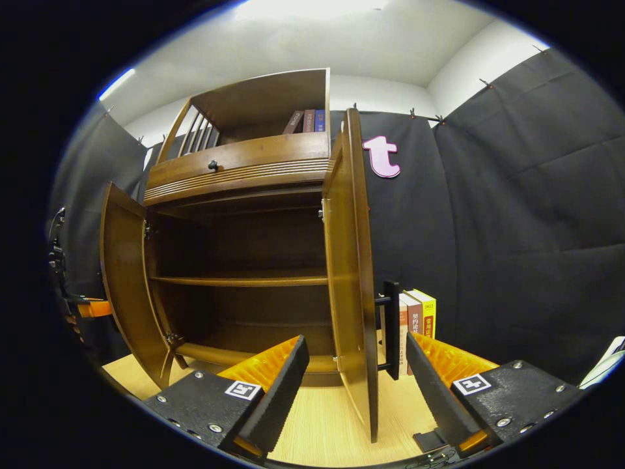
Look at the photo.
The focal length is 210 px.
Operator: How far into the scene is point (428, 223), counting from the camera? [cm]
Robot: Approximately 101.8cm
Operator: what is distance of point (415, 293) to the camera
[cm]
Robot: Approximately 59.0cm
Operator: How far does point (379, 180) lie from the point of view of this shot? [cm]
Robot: Approximately 107.6cm
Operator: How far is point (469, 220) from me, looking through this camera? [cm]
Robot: Approximately 89.7cm
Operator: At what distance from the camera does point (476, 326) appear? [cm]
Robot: Approximately 75.5cm
